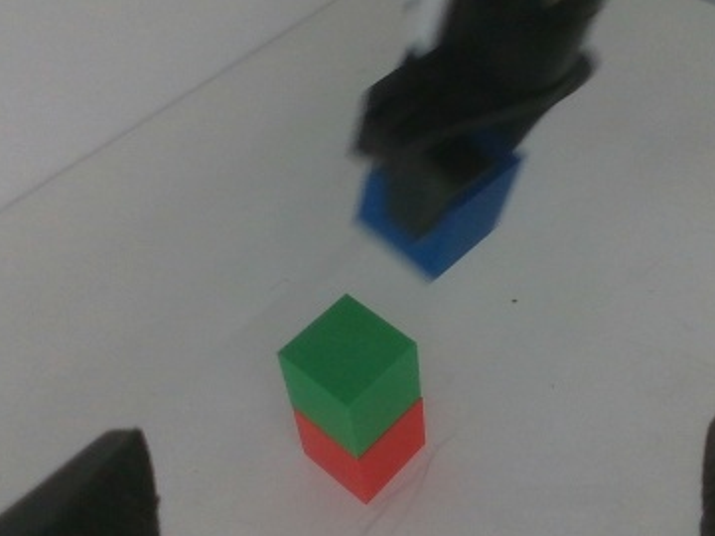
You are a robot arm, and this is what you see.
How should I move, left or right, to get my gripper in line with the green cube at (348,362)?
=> left
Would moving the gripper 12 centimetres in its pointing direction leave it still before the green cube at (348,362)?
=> yes
